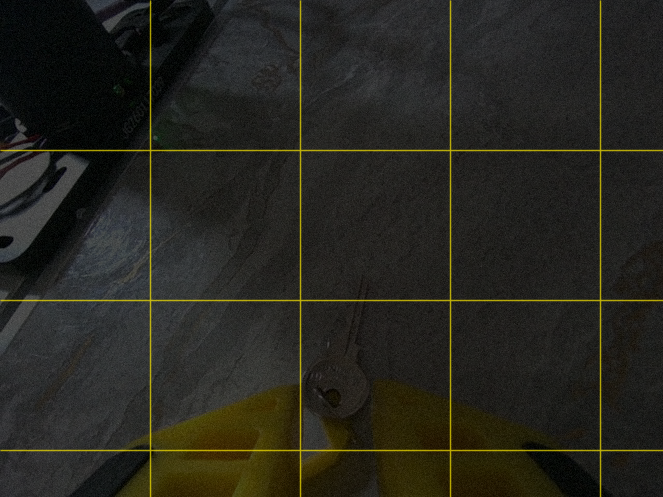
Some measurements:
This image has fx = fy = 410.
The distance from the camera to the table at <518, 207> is 0.13 meters.
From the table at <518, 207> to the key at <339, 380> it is 0.08 meters.
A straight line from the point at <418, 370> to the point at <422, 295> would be 0.02 meters long.
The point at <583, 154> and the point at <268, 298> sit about 0.11 meters from each other.
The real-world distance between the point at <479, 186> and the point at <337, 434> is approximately 0.09 meters.
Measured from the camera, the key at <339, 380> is 0.11 meters away.
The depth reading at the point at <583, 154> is 0.13 meters.
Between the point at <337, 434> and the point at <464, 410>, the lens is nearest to the point at <464, 410>.
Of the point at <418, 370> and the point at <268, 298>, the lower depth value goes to the point at <418, 370>.
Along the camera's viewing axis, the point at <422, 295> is 0.12 meters out.
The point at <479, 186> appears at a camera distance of 0.13 meters.
